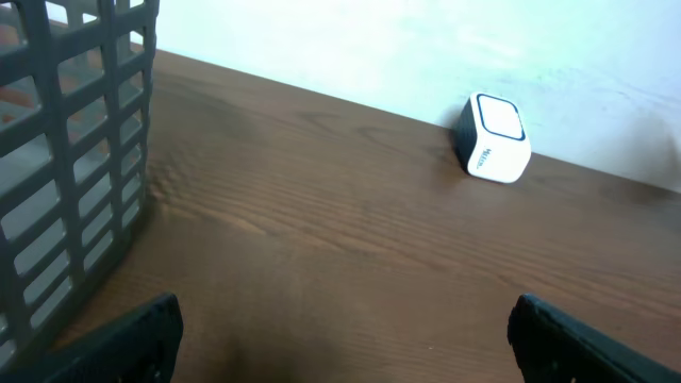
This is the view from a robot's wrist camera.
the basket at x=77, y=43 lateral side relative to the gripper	left
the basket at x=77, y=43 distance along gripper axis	2.6 inches
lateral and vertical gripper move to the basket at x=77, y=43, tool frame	3.8 inches left, 2.6 inches up
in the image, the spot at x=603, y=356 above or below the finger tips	below
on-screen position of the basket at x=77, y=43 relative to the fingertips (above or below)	above
